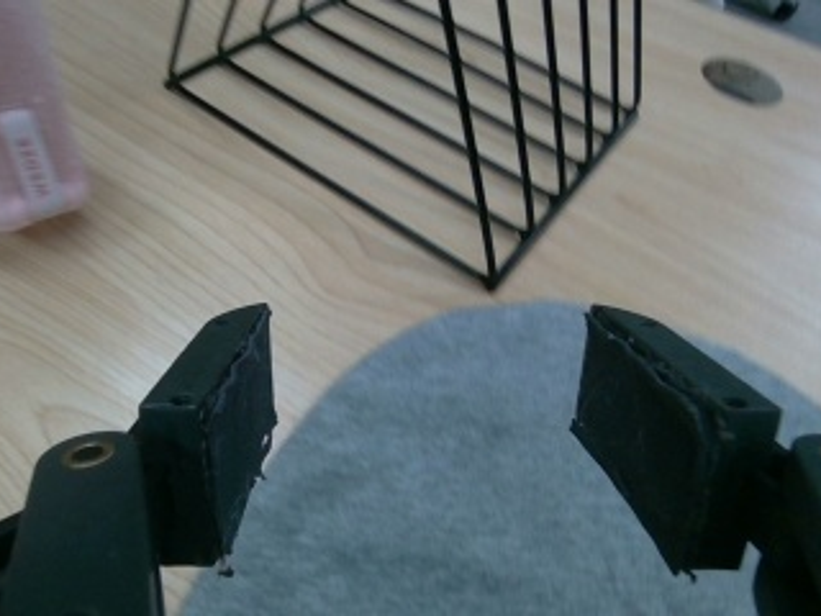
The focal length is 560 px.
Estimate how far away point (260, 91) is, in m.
0.281
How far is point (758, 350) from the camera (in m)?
0.222
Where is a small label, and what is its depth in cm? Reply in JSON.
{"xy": [19, 124], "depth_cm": 19.0}
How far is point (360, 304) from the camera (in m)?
0.213
